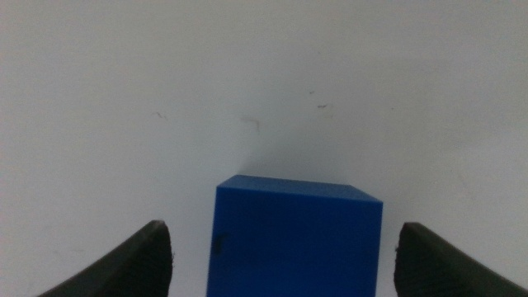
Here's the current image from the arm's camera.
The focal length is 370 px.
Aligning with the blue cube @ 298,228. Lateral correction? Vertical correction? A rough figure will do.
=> About 0 cm right and 1 cm up.
